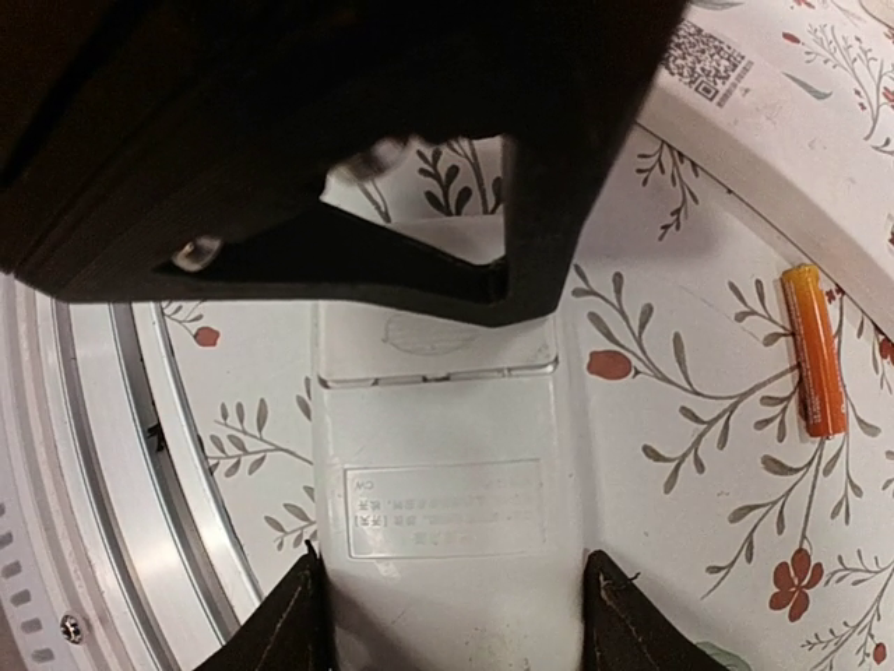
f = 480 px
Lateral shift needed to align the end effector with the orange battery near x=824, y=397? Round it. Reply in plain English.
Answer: In the left-right direction, the orange battery near x=824, y=397 is displaced from the claw by 9 cm to the right.
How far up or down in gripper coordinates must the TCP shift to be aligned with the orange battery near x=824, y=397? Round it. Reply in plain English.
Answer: In the end effector's frame, the vertical correction needed to align with the orange battery near x=824, y=397 is 4 cm up.
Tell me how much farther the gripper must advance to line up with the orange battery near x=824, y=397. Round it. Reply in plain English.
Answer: Measured along the approach axis, the fingertips are short of the orange battery near x=824, y=397 by 1 cm.
